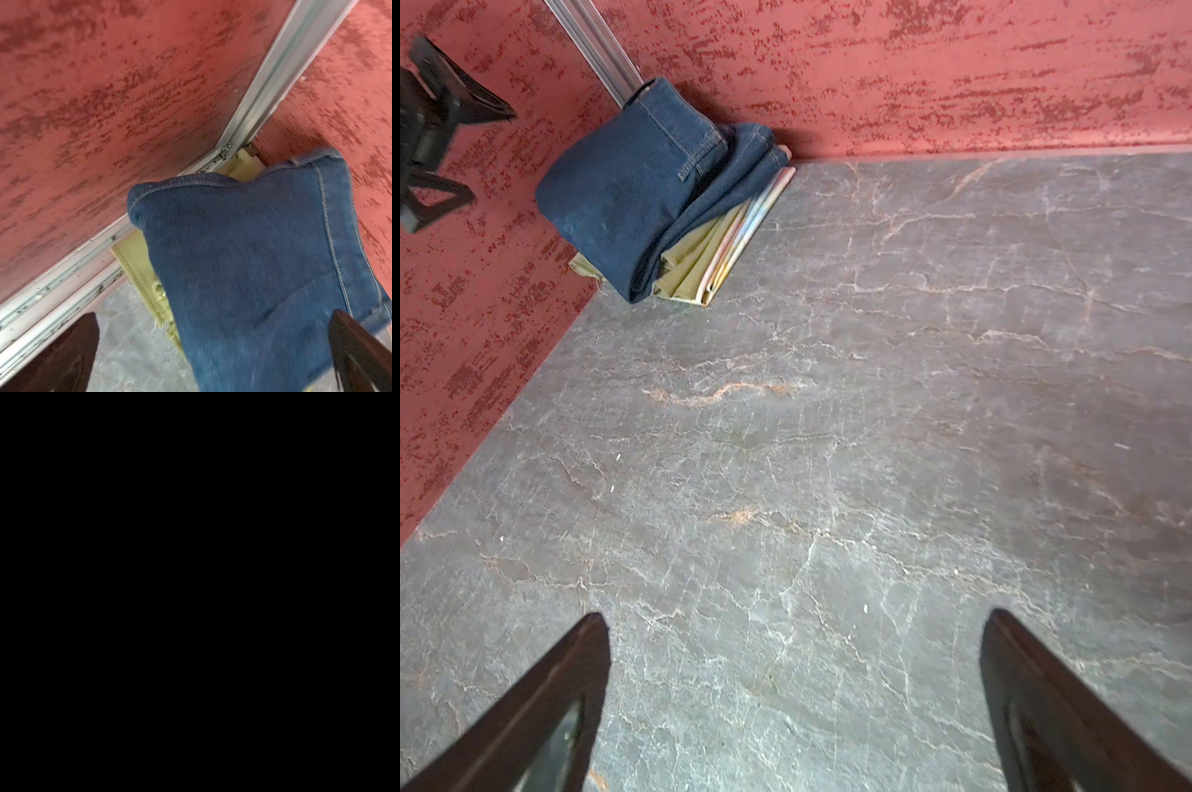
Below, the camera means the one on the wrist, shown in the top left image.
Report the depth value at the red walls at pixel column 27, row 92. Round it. 4 in
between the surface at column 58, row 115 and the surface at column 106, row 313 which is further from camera the surface at column 106, row 313
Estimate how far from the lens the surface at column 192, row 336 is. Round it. 7 in
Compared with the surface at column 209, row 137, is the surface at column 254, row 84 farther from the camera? no
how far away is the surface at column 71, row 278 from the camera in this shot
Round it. 11 in
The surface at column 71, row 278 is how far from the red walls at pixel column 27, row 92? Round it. 9 in
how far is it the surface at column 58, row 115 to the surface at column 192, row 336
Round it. 6 in
